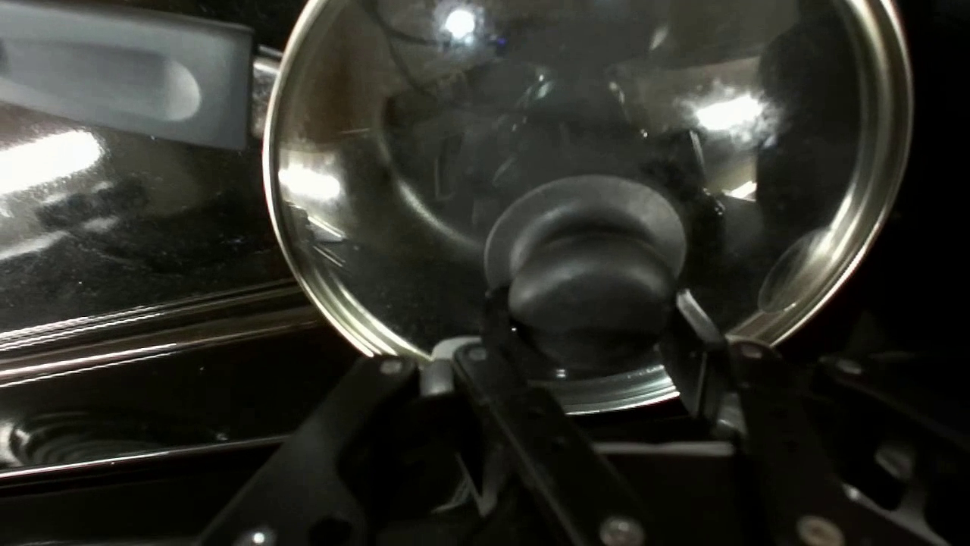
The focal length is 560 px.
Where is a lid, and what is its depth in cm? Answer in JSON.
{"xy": [705, 114], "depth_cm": 17.6}
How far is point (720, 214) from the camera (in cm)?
19.3
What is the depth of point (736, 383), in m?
0.112
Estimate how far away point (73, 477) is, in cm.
28.9
